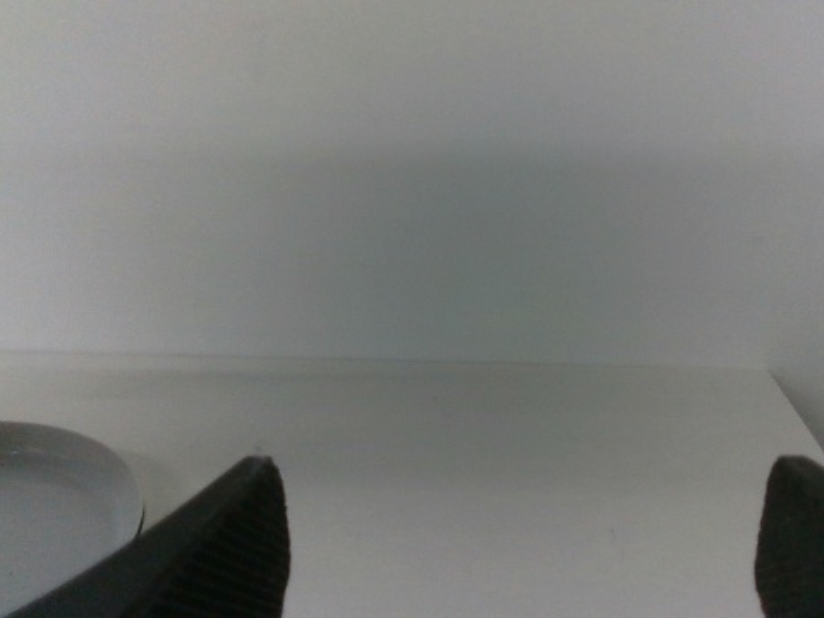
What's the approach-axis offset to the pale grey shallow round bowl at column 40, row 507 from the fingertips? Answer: about 27.5 centimeters
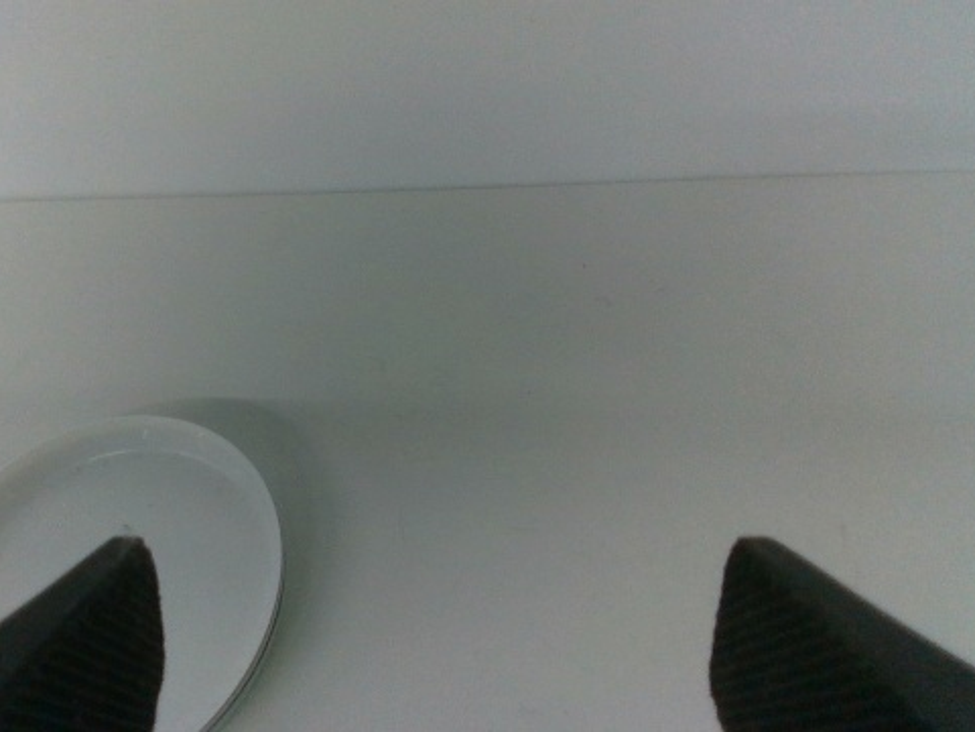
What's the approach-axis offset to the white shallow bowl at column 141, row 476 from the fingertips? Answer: about 34.8 centimeters
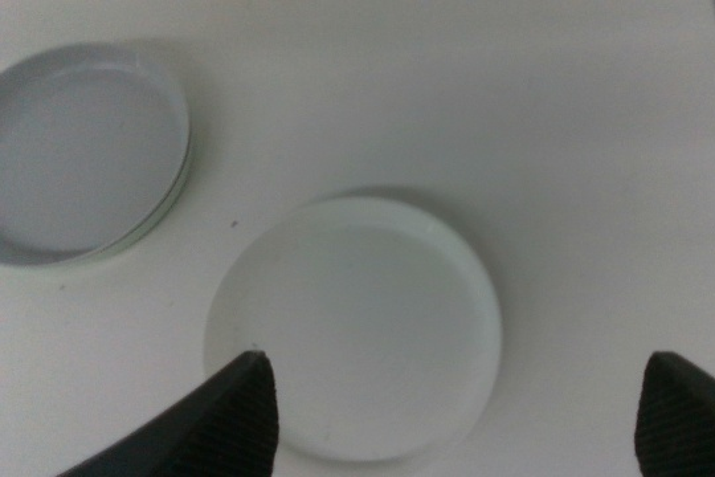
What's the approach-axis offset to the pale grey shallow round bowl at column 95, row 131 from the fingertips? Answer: about 35.9 centimeters
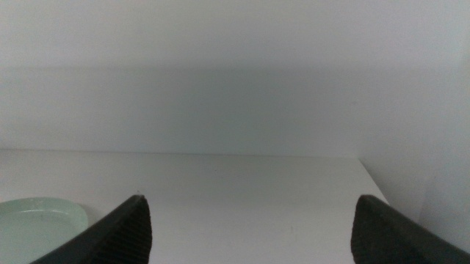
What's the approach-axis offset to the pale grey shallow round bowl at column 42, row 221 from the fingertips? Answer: about 27.2 centimeters
